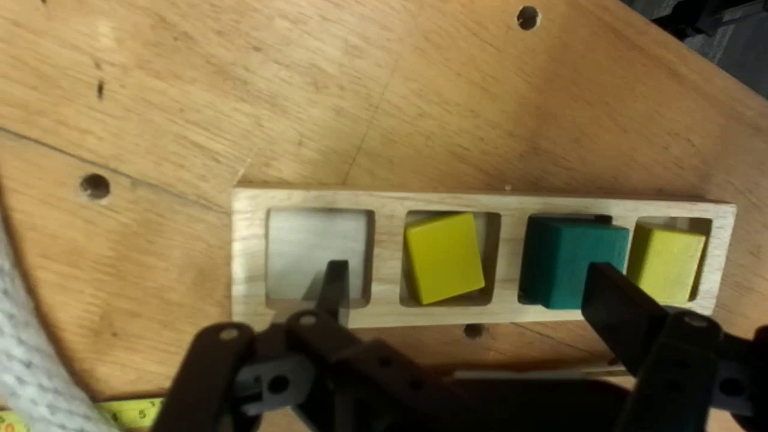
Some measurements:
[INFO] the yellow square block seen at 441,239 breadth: 0.03 m
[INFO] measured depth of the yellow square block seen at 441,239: 0.17 m
